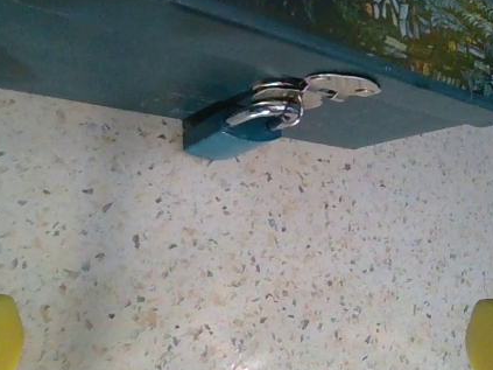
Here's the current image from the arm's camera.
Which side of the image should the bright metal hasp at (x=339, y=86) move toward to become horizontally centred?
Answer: Left
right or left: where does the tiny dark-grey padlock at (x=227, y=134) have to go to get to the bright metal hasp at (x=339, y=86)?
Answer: Right
